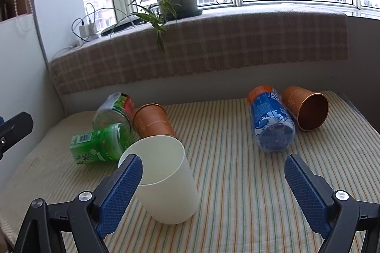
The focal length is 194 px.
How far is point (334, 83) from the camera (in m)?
0.47
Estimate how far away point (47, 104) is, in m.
0.48
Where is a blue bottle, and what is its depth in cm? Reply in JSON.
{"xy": [269, 121], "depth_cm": 26.7}
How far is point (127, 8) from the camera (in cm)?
102.0
